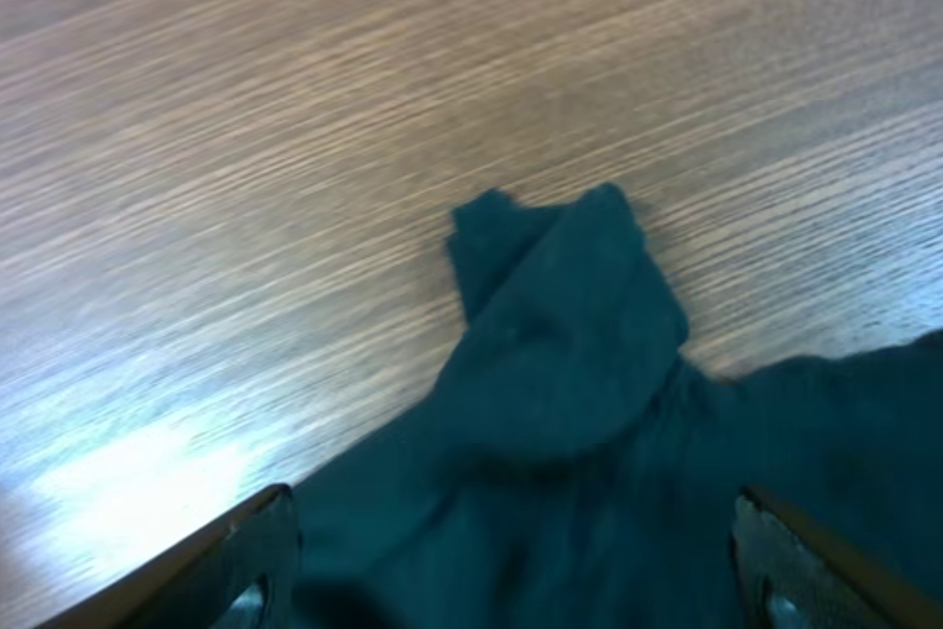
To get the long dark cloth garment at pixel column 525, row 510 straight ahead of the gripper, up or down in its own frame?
Down.
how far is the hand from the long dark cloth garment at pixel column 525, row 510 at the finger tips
~6.3 cm.
